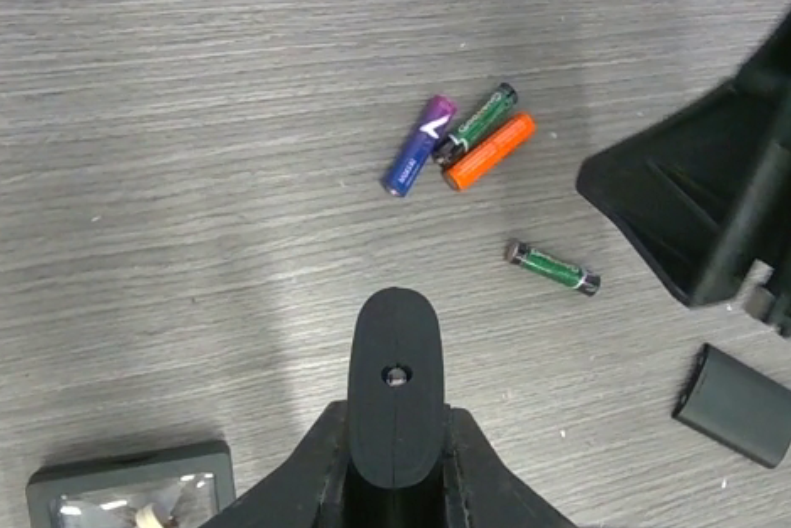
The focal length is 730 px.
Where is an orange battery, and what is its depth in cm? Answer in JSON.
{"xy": [513, 132], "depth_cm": 29.9}
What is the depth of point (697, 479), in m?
0.352
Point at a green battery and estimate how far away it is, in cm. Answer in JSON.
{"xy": [523, 255], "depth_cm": 30.7}
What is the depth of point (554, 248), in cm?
32.0
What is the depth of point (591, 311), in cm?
32.8
